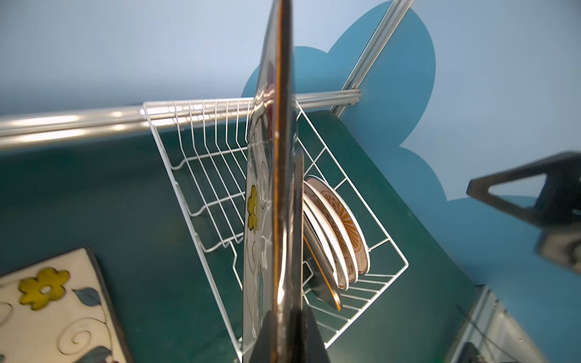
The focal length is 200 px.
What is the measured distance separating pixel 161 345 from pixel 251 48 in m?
0.53

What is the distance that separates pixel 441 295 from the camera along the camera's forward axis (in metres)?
0.53

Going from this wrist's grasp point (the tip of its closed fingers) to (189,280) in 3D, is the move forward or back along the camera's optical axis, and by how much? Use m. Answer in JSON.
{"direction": "forward", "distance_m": 0.251}

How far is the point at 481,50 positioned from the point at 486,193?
507mm

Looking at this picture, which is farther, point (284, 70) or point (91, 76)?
point (91, 76)

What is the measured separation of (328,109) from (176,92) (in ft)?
1.75

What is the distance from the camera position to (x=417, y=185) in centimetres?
66.5

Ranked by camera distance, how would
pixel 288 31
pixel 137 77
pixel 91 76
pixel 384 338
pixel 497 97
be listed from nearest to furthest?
pixel 288 31, pixel 91 76, pixel 137 77, pixel 384 338, pixel 497 97

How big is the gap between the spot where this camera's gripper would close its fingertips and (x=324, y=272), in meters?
0.14

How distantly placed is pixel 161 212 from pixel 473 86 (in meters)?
0.76

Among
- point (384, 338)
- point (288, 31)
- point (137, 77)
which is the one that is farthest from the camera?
point (384, 338)

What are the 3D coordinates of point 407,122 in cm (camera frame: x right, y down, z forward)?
(37.8, -23.2, 63.1)

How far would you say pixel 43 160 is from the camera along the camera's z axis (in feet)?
1.15

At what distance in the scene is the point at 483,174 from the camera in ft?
1.76

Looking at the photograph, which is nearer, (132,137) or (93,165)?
(93,165)

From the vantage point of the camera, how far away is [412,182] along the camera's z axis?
0.68 meters

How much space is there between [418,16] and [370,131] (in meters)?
0.29

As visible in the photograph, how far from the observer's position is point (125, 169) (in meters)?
0.39

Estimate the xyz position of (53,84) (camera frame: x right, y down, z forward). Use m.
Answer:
(-0.343, -0.164, 0.301)

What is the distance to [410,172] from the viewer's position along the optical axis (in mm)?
669

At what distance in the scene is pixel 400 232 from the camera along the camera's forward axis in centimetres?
59.0

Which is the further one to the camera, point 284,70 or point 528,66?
point 528,66

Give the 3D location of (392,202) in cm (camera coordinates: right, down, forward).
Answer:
(33.5, 0.3, 63.8)

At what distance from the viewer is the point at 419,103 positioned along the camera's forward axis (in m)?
0.59

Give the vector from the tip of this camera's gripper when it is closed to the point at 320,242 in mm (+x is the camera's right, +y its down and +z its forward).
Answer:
(42, -5, 153)

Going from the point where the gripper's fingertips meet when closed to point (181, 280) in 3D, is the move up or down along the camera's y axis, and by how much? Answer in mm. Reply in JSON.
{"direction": "down", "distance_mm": 72}

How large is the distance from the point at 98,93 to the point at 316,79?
20.61 inches
